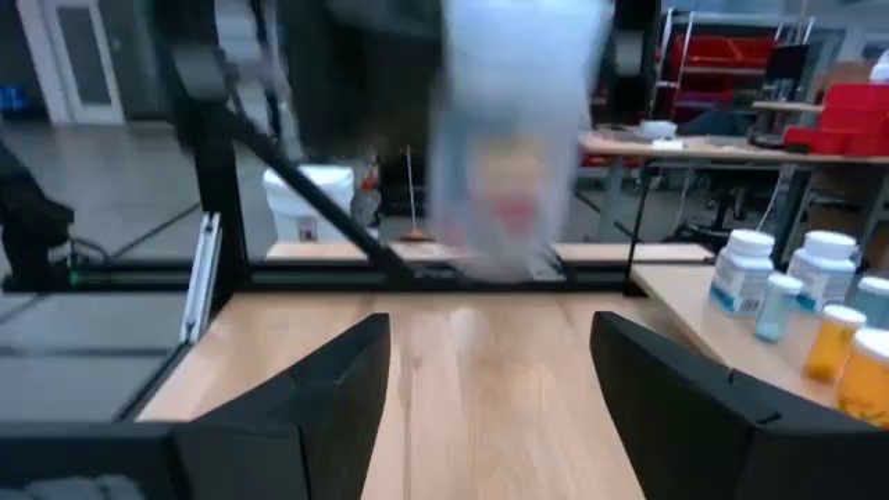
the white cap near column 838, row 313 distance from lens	14 inches
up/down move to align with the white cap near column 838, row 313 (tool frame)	5 inches down
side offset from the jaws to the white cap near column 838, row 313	12 inches to the right
